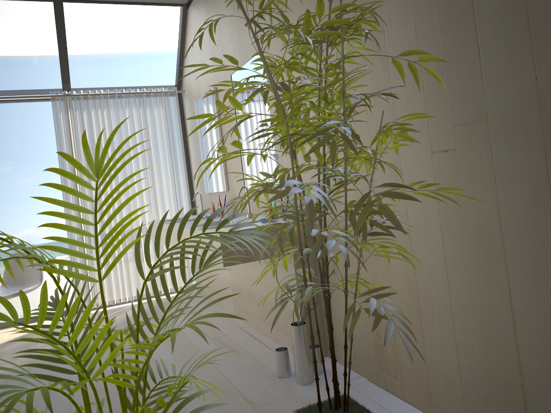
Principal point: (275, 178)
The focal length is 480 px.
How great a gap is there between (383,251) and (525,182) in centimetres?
49

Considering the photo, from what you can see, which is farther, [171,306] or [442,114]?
[442,114]

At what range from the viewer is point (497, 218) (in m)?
1.49

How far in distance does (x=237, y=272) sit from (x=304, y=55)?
2.45m

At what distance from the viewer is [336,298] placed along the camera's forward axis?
2.49m

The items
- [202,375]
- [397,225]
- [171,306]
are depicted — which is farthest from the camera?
[202,375]

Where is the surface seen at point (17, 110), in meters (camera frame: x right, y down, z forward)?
(-7.36, -1.92, 13.59)

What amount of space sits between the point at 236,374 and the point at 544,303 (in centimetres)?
169

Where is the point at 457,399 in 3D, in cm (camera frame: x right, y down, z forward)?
(67, 82, 175)

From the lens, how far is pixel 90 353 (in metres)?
1.07

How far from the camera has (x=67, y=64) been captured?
14.5 feet

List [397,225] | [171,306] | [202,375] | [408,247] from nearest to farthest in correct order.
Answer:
[397,225]
[171,306]
[408,247]
[202,375]

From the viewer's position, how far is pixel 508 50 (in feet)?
4.58

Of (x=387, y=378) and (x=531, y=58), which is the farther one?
(x=387, y=378)

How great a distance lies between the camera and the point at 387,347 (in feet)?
6.95

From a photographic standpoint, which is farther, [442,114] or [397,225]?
[442,114]

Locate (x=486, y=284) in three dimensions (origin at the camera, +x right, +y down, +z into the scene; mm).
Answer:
(693, 351, 1566)

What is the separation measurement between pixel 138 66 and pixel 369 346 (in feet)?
45.6

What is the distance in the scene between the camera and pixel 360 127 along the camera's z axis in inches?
83.6

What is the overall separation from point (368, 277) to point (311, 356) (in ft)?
1.85

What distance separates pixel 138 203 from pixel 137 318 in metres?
3.71

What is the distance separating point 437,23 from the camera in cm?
164

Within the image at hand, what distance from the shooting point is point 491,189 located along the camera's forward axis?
1507 millimetres
